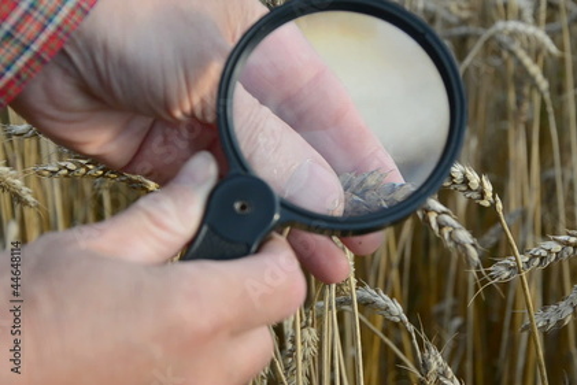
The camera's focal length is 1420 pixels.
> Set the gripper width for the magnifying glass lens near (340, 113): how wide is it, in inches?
2.5 inches
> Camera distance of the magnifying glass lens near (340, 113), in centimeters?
46.4 centimeters
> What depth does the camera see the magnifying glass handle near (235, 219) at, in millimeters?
376 millimeters
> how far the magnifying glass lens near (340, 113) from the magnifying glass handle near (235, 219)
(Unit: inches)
3.9 inches
